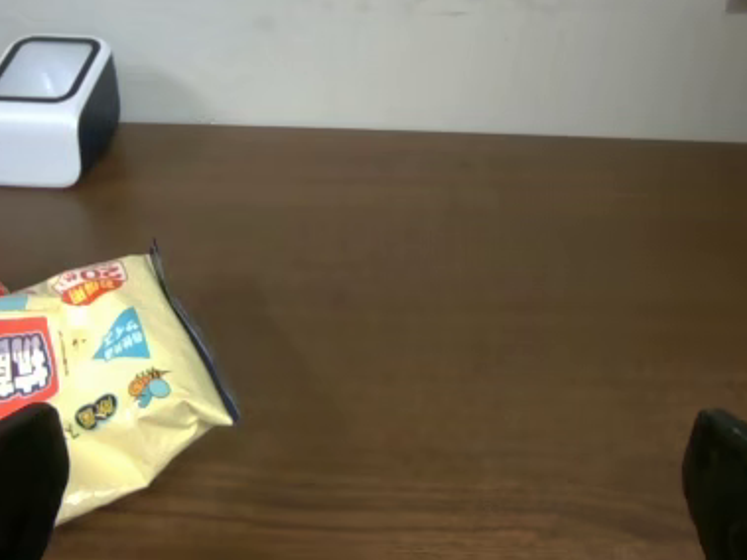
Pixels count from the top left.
Operator: In this image, how far are the gripper's fingertips from the yellow chip bag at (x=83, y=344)?
Robot: 23.7 centimeters
